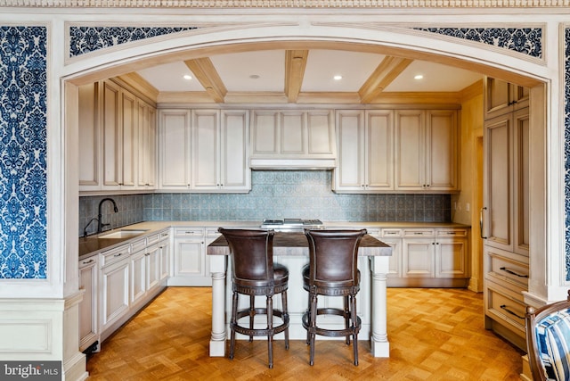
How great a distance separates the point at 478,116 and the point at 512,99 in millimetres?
1730

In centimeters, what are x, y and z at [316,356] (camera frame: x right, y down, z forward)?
(26, 135, 265)

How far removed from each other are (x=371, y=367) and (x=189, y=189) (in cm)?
338

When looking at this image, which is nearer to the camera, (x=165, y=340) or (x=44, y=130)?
(x=44, y=130)

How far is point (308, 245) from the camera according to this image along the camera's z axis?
2.53m

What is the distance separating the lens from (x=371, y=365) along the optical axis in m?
2.51

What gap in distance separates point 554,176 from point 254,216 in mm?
3706

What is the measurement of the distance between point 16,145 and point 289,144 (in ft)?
10.5

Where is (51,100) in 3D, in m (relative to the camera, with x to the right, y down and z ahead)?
(-1.55, -0.60, 2.16)

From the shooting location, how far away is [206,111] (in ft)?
15.7

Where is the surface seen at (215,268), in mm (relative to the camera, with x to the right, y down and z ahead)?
(-563, 633, 2654)

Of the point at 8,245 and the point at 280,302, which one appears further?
the point at 280,302

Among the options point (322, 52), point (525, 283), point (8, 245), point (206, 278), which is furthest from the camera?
point (206, 278)

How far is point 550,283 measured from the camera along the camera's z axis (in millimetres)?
2172

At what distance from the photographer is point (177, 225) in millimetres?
4516

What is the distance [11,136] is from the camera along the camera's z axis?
2143 millimetres

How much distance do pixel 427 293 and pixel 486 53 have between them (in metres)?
3.16

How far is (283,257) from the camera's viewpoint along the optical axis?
9.56ft

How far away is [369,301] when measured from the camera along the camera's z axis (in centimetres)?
290

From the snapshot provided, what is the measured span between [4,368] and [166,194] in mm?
3113

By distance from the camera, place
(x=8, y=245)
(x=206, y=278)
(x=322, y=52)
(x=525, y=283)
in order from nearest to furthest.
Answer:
(x=8, y=245) → (x=525, y=283) → (x=322, y=52) → (x=206, y=278)

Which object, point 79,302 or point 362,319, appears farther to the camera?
point 362,319

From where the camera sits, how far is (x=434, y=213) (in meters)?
5.00
